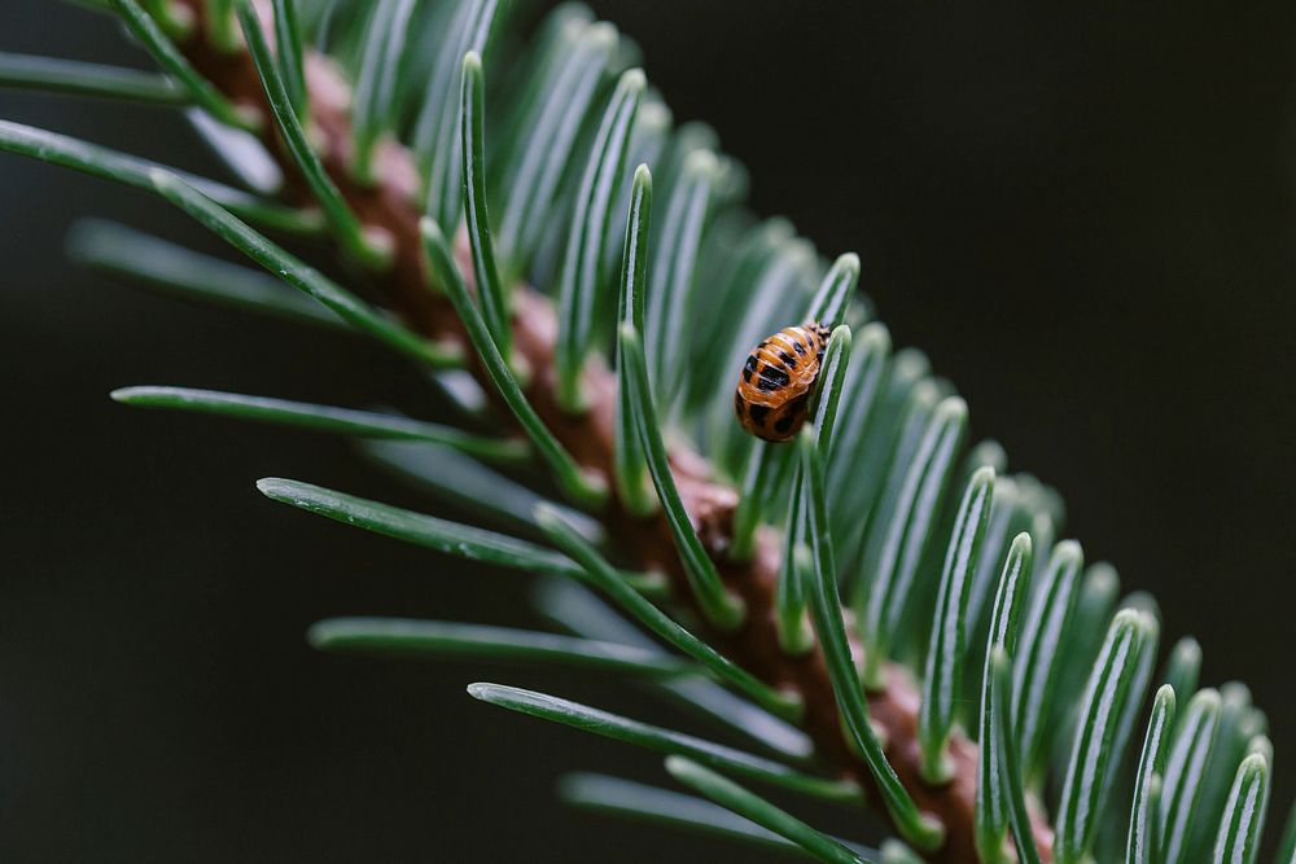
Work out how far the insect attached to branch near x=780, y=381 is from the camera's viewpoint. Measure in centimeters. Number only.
8.0

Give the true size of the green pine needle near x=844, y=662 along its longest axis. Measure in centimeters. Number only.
1.9

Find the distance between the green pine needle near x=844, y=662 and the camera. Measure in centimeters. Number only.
7.1

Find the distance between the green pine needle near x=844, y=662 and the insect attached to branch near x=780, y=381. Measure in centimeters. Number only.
1.5

